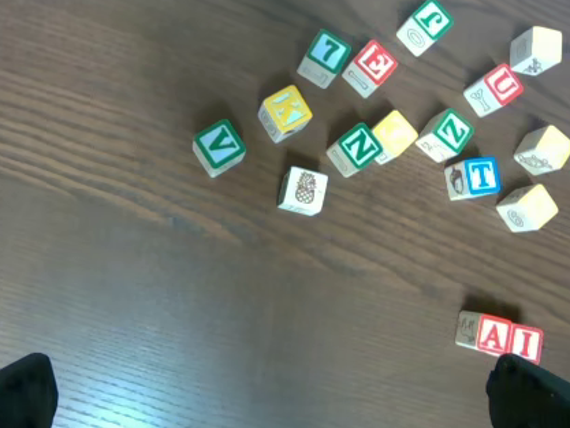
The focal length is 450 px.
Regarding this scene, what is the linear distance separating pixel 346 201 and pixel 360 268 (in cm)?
5.8

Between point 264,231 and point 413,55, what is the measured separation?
21.6 cm

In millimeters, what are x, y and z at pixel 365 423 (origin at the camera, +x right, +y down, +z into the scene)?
(66, 173, 364)

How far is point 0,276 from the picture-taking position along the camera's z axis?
319 mm

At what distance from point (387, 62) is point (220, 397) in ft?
0.993

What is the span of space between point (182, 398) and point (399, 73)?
0.335 metres

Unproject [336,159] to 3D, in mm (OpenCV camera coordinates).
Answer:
(43, -45, 374)

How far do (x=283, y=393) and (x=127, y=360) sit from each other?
0.409 feet

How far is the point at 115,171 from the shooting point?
1.135 ft

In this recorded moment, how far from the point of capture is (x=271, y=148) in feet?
1.232

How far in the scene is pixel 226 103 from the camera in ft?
1.221

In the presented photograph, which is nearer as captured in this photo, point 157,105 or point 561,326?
point 157,105

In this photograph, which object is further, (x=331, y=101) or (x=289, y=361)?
(x=331, y=101)

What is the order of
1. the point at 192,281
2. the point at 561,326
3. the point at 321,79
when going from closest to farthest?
the point at 192,281 → the point at 321,79 → the point at 561,326

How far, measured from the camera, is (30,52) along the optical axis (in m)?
0.344

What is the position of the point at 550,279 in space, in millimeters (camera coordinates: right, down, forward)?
(245, 61, 417)

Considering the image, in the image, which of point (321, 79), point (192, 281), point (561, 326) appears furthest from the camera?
point (561, 326)

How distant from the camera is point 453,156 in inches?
15.10

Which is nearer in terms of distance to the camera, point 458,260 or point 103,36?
point 103,36

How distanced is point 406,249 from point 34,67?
1.114 feet

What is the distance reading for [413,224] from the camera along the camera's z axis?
0.394 metres

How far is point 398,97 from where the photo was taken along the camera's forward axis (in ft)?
1.334

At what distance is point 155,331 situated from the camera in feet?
1.107
